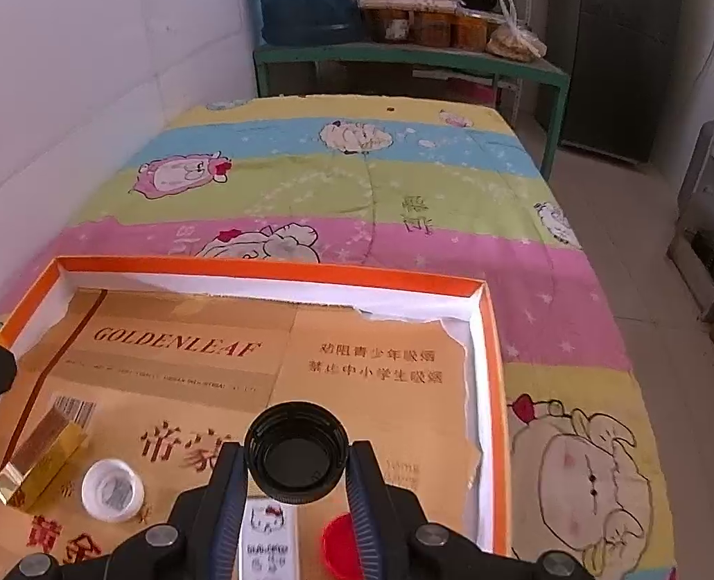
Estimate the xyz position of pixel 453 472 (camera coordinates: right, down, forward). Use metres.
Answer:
(0.047, 0.084, 0.184)

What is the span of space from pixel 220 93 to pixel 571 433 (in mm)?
849

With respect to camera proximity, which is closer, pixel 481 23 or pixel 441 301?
pixel 441 301

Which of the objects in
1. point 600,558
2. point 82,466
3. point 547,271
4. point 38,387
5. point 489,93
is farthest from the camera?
point 489,93

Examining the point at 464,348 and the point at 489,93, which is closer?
the point at 464,348

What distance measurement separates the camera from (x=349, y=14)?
0.943m

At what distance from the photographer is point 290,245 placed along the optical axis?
1.036 ft

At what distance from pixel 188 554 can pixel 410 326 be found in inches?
7.90

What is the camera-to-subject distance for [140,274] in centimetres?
26.3

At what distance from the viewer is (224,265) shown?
10.01 inches

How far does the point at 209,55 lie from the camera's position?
71.1 centimetres

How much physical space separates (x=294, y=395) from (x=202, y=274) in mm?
104

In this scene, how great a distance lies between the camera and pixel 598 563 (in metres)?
0.151

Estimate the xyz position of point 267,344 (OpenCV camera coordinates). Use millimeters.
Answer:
(-51, 31, 241)

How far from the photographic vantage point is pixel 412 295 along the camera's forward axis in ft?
0.828

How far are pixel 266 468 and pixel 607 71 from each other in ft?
7.281

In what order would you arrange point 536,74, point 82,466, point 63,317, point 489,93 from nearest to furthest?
point 82,466 < point 63,317 < point 536,74 < point 489,93

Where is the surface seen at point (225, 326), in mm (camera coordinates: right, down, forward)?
(-80, 22, 251)

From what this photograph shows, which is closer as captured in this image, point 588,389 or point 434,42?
point 588,389

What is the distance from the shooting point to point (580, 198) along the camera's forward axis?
1.523m

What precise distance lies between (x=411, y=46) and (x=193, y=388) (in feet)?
3.456

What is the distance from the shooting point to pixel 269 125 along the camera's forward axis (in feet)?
1.712

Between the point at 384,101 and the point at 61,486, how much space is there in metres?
0.622
